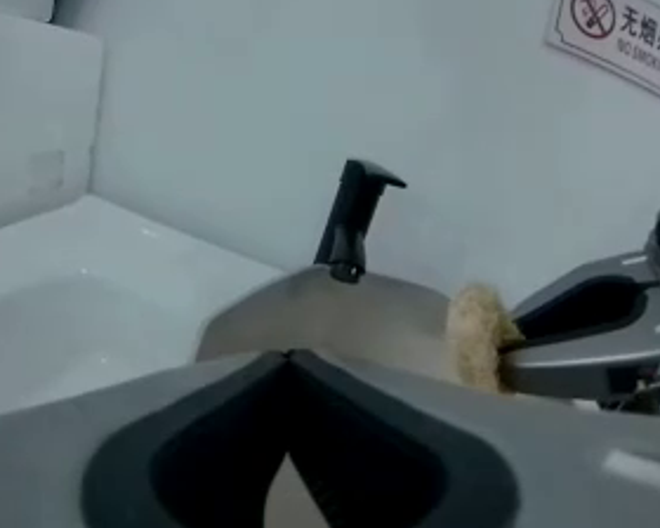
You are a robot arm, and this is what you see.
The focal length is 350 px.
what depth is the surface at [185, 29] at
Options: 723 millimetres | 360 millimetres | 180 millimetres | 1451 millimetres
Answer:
360 millimetres
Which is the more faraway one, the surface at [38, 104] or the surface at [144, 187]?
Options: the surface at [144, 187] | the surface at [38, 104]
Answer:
the surface at [144, 187]
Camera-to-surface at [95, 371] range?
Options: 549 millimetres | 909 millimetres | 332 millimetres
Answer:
332 millimetres
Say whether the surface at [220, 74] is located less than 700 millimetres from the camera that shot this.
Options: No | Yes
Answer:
Yes
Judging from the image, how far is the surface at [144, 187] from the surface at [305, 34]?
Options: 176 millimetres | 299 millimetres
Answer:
299 millimetres
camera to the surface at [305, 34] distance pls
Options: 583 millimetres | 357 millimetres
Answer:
357 millimetres
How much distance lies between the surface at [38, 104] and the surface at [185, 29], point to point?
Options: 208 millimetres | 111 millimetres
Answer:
208 millimetres
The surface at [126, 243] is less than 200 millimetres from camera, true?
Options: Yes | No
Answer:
No
